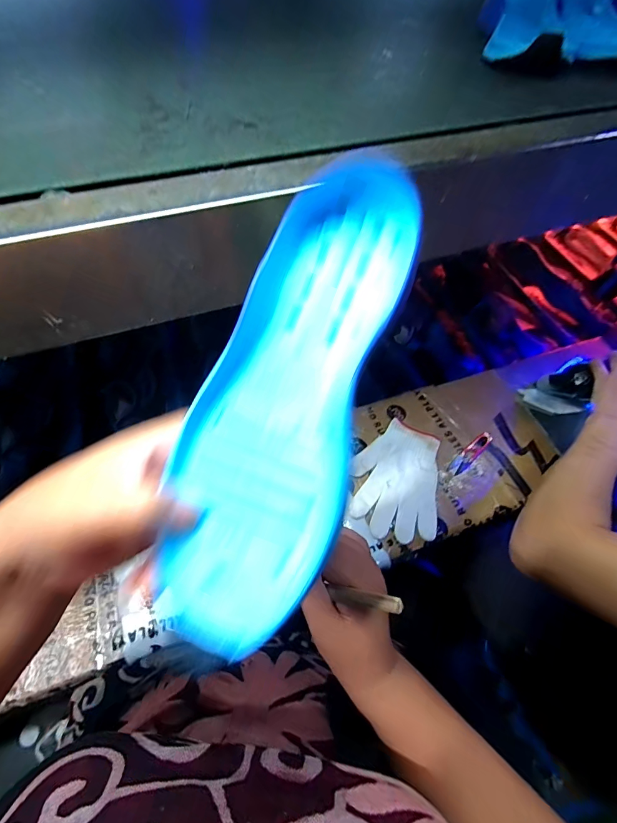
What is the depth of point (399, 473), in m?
0.59
